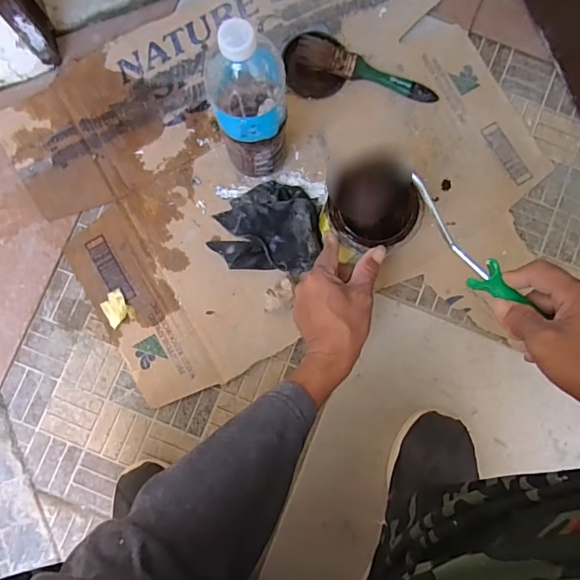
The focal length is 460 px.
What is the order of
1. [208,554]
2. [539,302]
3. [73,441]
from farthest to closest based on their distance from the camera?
[73,441] > [539,302] > [208,554]

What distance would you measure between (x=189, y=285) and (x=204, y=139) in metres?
0.20

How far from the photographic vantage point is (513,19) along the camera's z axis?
0.66 meters

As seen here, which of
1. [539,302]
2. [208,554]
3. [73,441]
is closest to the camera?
[208,554]

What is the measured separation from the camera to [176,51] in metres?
0.65

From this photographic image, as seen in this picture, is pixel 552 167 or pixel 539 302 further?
pixel 552 167

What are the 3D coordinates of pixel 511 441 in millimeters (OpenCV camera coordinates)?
(292, 200, 609)

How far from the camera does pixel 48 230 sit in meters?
0.62

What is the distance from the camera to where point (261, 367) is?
612 mm

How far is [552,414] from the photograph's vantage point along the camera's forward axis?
0.61 metres

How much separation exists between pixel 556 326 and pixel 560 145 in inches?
16.60

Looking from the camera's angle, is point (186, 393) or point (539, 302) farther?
point (186, 393)

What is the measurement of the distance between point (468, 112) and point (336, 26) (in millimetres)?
224

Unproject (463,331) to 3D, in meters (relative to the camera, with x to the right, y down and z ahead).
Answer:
(0.233, 0.056, 0.619)

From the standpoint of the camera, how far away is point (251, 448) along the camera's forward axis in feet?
1.21

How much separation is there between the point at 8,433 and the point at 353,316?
0.49 m

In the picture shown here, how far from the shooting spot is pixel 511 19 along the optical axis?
66.4 centimetres

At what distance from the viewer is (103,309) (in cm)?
60.8

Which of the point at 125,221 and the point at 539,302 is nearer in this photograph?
the point at 539,302

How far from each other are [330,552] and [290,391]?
0.31m

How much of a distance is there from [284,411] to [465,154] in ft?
1.50

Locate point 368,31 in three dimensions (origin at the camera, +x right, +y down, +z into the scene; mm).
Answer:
(113, -370, 658)

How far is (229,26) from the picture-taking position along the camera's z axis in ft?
1.25
